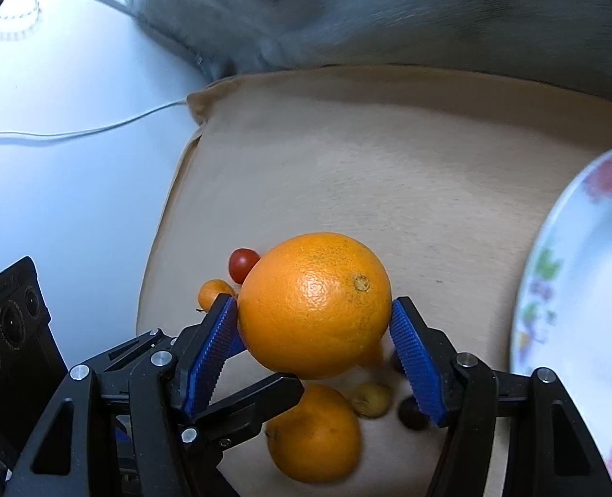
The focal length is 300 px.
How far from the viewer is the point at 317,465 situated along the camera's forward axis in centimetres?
13.9

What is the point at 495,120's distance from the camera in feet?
0.48

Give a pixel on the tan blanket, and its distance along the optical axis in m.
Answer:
(380, 172), 0.203 m

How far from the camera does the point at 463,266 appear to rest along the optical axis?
0.521ft

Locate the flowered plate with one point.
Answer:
(543, 268)

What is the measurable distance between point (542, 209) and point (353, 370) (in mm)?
163

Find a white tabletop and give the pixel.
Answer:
[45, 182]

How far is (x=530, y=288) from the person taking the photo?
10.9cm

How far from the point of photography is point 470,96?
0.16 m

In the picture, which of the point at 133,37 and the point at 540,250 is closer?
the point at 540,250

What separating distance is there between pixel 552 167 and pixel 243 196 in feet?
0.90

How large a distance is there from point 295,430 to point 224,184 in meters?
0.27

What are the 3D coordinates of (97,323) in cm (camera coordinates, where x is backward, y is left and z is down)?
(-37.5, 33.3, 12.7)

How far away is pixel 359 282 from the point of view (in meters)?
0.10

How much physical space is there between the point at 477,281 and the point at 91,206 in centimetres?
43.1

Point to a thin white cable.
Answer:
(70, 134)

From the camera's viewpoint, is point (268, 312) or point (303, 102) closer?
point (268, 312)

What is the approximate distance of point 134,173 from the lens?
350 millimetres

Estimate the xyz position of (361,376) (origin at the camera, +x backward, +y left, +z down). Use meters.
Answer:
(-0.190, -0.038, 0.090)

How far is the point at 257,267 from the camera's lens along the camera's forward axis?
119 mm

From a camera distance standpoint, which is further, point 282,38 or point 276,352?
point 282,38
